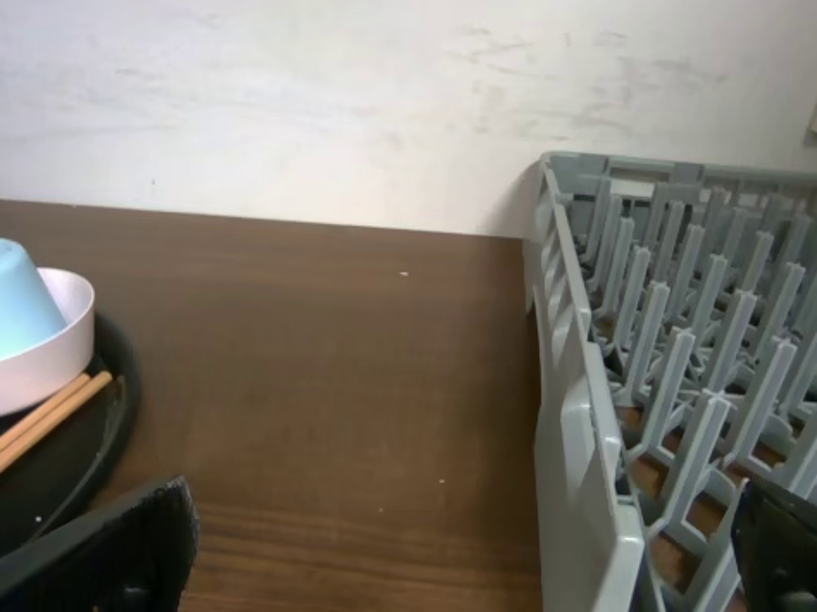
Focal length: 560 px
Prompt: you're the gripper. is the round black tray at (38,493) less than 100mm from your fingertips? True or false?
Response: False.

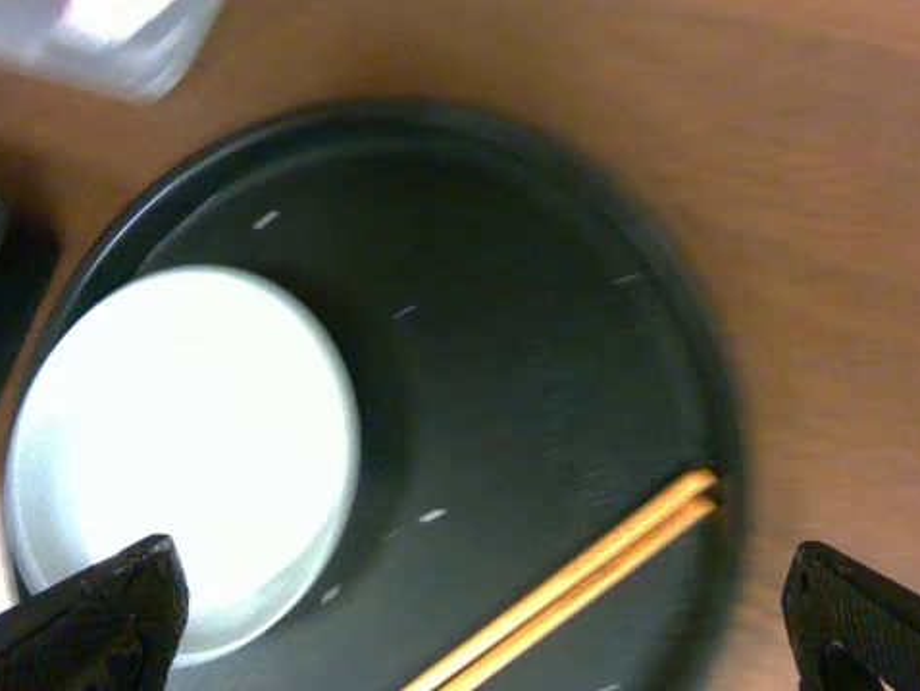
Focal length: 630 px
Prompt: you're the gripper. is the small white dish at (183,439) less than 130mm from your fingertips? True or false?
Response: False.

